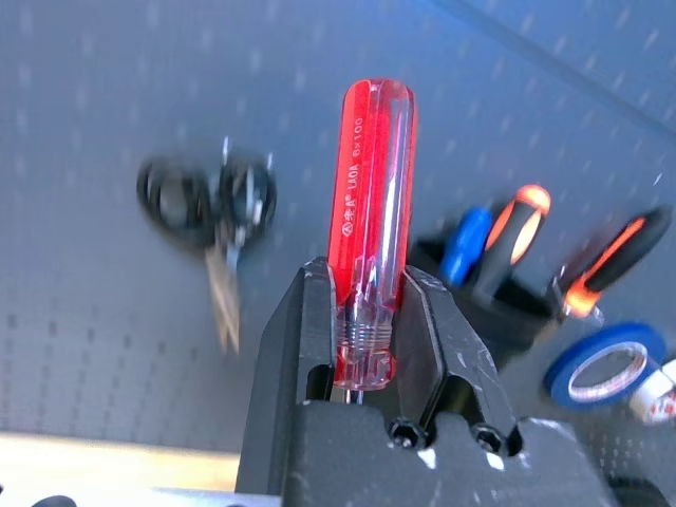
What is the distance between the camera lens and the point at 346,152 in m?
0.114

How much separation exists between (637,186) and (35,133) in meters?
0.372

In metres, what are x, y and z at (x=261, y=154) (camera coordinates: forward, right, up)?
(0.233, -0.041, 0.058)

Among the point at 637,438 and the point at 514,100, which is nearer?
the point at 514,100

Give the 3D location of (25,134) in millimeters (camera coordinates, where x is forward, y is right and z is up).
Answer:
(208, -155, 62)

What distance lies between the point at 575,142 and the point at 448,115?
9.0 centimetres

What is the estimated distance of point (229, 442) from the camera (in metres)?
0.386

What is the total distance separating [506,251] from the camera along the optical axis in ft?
0.779

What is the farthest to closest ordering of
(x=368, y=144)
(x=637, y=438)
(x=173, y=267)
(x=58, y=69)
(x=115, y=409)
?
(x=637, y=438) > (x=115, y=409) > (x=173, y=267) > (x=58, y=69) > (x=368, y=144)

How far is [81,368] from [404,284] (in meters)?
0.289

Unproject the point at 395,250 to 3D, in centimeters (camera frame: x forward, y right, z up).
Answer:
(11.0, 1.6, 0.2)

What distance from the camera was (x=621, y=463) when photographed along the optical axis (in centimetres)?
55.6

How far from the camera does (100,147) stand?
0.218 metres

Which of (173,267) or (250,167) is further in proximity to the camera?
(173,267)

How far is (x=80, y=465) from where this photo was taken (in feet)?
1.148

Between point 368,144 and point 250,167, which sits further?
point 250,167

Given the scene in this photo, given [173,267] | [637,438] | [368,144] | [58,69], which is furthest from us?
[637,438]

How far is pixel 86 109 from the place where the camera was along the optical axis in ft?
0.676

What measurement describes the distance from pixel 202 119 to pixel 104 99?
0.047 metres

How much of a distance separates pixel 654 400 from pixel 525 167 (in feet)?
1.161

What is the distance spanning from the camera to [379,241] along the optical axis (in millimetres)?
109

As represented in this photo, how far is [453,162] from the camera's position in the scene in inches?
9.99

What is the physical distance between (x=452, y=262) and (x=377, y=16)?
0.138 meters
